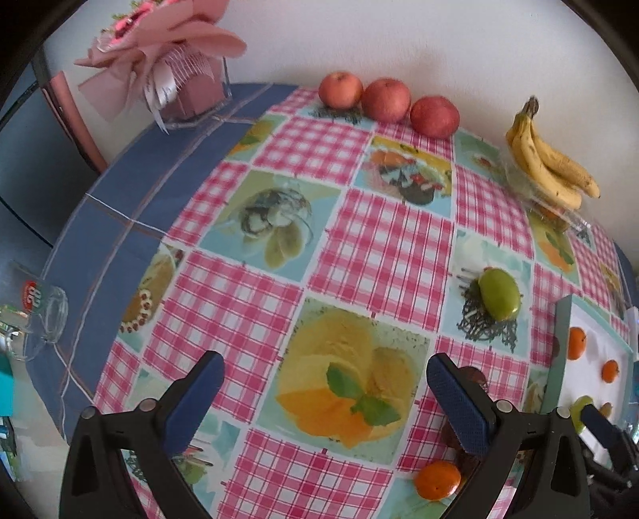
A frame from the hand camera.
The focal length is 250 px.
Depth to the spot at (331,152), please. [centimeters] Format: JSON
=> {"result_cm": 27.3}
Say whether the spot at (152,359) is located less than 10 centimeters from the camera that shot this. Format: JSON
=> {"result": false}
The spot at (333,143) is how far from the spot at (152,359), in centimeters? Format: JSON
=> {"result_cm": 32.0}
